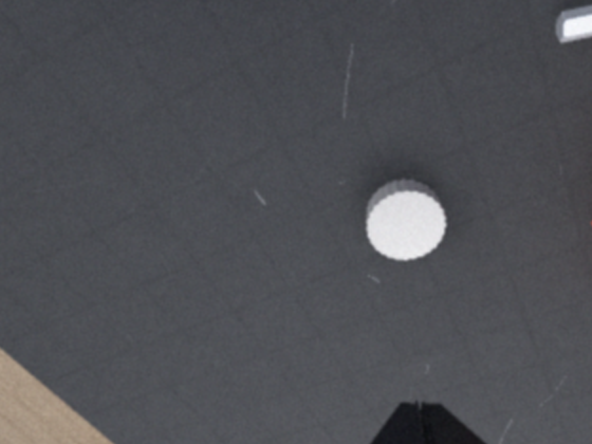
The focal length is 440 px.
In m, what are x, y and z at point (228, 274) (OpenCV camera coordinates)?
(-0.031, 0.025, 0.211)

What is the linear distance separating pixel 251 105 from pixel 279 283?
0.083m

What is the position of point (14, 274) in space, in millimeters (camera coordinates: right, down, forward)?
(-134, 26, 225)

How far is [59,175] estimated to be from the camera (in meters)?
0.196

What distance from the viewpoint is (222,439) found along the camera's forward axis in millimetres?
272

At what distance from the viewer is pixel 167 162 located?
0.613 feet

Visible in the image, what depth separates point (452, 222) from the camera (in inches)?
7.26

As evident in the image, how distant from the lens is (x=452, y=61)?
15.5 cm

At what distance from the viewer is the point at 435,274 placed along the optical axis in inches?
7.78

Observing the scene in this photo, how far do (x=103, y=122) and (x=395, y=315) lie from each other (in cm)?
15.2

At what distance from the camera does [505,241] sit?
18.6 centimetres

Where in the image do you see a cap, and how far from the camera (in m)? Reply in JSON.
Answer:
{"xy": [405, 219], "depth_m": 0.173}

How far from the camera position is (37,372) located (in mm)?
259
